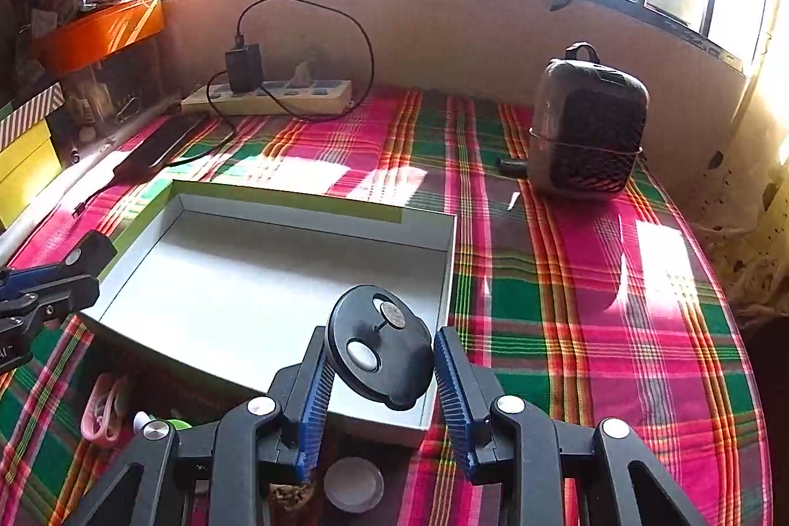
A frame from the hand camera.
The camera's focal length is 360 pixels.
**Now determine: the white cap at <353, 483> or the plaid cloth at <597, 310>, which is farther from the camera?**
The plaid cloth

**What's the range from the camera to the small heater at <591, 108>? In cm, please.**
About 24.7 cm

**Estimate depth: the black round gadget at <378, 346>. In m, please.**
About 0.112 m

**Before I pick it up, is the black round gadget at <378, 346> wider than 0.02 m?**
Yes

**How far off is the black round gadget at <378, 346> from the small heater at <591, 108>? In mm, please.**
About 269 mm

